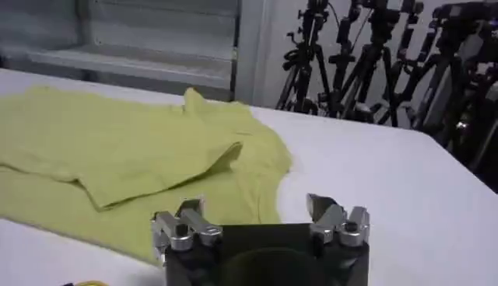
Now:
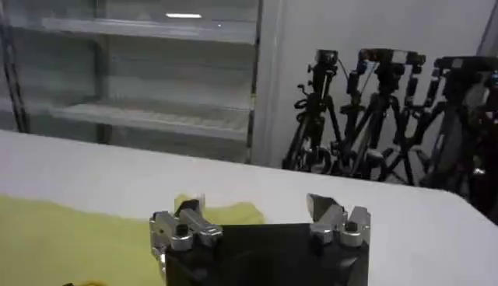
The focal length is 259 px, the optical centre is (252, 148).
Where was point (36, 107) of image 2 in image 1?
[13, 50]
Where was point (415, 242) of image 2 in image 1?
[371, 168]
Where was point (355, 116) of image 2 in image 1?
[344, 67]
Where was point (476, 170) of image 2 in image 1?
[459, 124]
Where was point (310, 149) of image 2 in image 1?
[296, 100]
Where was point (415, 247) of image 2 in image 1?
[370, 172]
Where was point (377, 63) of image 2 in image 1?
[372, 10]
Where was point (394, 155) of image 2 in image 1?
[382, 111]
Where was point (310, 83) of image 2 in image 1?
[300, 30]
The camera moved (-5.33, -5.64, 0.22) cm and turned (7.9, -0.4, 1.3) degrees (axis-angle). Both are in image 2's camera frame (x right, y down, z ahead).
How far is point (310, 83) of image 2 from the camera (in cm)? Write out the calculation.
Match in image 1: (300, 30)
Lens distortion: small
Without the rotation = (300, 30) rotated by (-7.9, 0.4, -1.3) degrees = (297, 70)
Parallax in x = 297 - 310 = -13 px
Pixels from centre = 297 - 252 = 45 px
Depth = (focal length · move right - pixels from centre · move ahead) / parallax = (259 · (-5.33) - 45 · 0.22) / (-13) = (-1380.47 - 9.9) / (-13) = -1390.37 / (-13) = 107.0 cm
